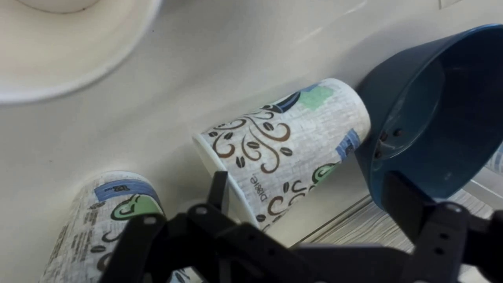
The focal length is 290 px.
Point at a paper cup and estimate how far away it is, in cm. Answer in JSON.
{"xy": [278, 147], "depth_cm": 18.4}
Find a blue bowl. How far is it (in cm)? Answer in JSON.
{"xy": [430, 92], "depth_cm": 30.8}
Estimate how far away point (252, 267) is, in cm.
8.2
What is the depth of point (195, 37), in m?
0.20
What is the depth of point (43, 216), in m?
0.21
